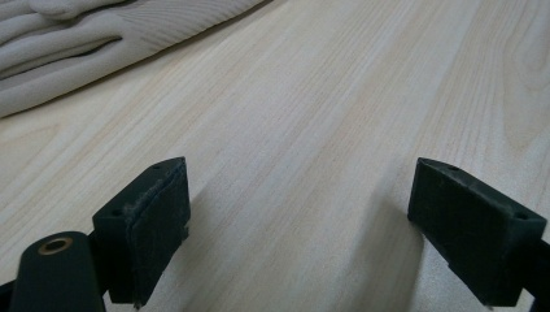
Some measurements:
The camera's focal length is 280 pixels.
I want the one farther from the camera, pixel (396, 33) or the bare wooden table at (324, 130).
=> Pixel (396, 33), I'd say.
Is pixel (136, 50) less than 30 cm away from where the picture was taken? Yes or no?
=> yes
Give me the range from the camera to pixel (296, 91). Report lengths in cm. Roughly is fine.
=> Pixel (296, 91) sits about 13 cm away.
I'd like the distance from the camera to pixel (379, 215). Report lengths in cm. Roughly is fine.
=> I'd estimate 11 cm.
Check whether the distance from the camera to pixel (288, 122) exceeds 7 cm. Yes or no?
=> yes
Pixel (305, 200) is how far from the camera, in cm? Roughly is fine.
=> Around 11 cm.
